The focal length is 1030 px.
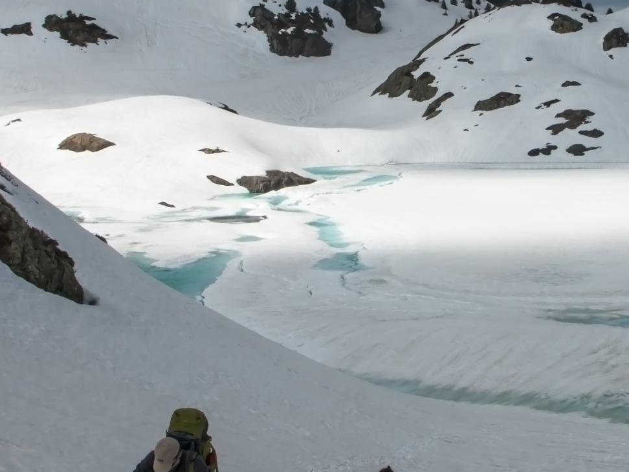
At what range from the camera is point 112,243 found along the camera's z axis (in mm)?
52666

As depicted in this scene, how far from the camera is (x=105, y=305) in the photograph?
21425 millimetres

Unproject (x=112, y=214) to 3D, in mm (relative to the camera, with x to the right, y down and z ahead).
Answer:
(-11603, -1260, 64824)

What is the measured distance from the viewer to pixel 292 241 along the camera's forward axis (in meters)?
51.1

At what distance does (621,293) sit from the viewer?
35491 mm

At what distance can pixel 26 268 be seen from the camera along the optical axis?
20421 mm

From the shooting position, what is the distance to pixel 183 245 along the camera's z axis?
52.3m

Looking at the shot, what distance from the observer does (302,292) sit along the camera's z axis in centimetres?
3914

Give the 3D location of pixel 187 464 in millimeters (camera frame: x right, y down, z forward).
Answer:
(-1009, 1912, 8912)

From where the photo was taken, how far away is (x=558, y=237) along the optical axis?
47087 mm

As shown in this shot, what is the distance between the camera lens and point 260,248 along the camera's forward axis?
163 feet
